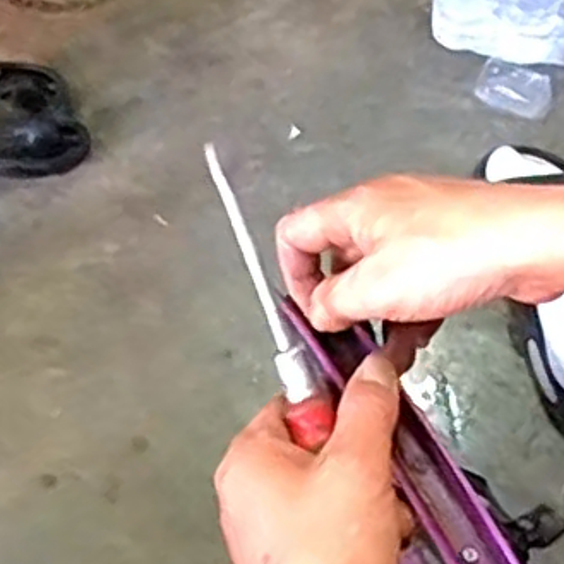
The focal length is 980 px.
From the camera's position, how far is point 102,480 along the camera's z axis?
85.0 centimetres

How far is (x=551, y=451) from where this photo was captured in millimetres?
835

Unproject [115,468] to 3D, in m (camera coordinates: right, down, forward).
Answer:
(-0.138, 0.155, 0.852)

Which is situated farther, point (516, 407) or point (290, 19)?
point (290, 19)

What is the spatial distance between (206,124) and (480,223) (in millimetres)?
612

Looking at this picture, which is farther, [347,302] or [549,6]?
[549,6]

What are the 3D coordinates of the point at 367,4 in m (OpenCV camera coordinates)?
(0.092, -0.298, 1.027)

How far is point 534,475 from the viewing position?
2.716 feet

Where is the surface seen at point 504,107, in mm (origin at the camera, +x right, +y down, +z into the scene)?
(221, -173, 950)

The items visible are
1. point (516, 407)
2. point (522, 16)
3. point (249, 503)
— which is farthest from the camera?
point (522, 16)

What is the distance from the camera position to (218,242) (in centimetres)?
92.5

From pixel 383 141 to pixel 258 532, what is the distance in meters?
0.642

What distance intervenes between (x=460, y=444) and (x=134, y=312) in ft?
1.020

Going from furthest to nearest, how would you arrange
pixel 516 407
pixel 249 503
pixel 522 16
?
pixel 522 16
pixel 516 407
pixel 249 503

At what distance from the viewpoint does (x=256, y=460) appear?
0.396 meters

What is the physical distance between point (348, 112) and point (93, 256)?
11.37 inches

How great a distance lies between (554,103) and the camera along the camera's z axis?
94.6cm

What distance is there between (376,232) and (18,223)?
600mm

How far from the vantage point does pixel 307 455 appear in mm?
402

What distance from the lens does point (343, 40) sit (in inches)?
39.88

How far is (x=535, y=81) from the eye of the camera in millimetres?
965

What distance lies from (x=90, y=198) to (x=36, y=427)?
22.3 centimetres
